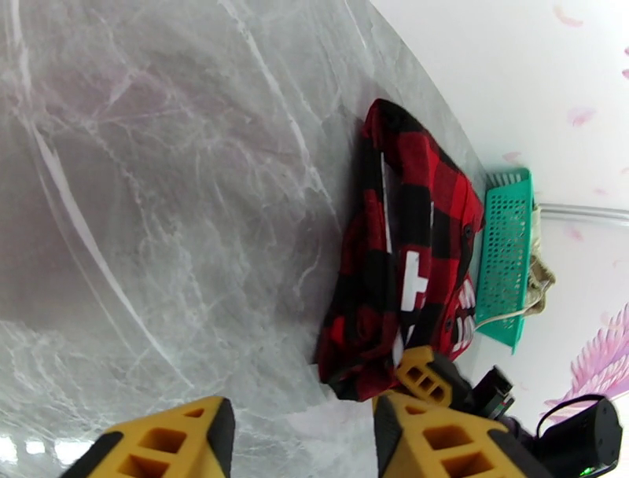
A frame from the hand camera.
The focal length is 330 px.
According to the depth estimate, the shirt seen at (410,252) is 20 cm from the camera.
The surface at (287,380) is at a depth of 19 cm.
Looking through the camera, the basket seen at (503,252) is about 54 cm away.
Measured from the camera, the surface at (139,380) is 12 cm away.
